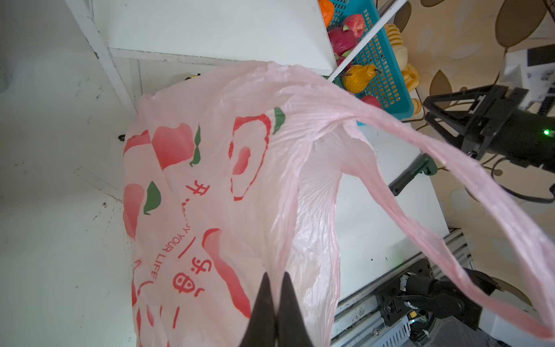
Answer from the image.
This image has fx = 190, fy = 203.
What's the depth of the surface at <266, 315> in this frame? Around 6.6 cm.
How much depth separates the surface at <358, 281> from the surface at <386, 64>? Roughly 8.1 cm.
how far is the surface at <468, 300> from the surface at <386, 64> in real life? ~49.2 cm
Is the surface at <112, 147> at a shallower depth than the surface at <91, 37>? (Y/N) N.
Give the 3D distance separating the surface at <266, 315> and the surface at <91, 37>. Roughly 23.4 cm in a straight line.
